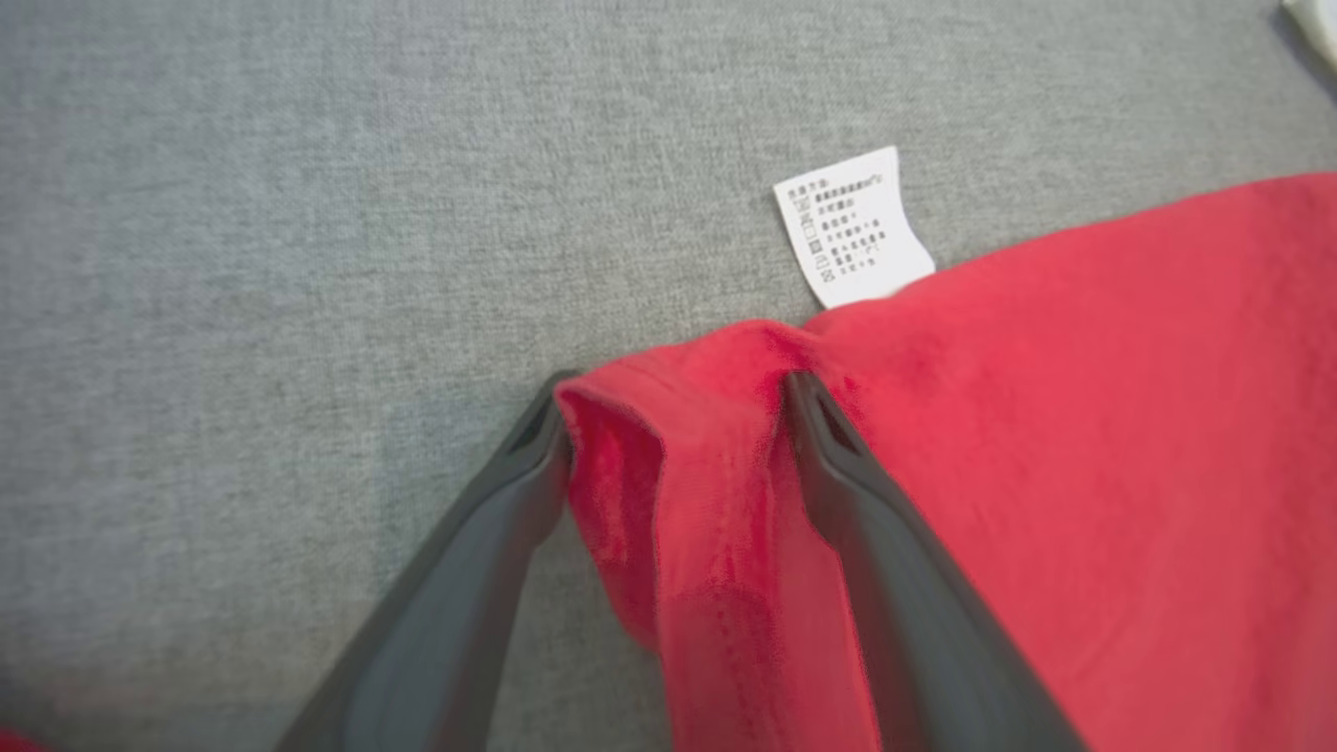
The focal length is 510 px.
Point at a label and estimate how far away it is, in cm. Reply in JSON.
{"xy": [851, 224], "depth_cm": 10.9}
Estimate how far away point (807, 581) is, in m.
0.10
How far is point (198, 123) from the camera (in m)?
0.09
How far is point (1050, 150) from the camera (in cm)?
12.2
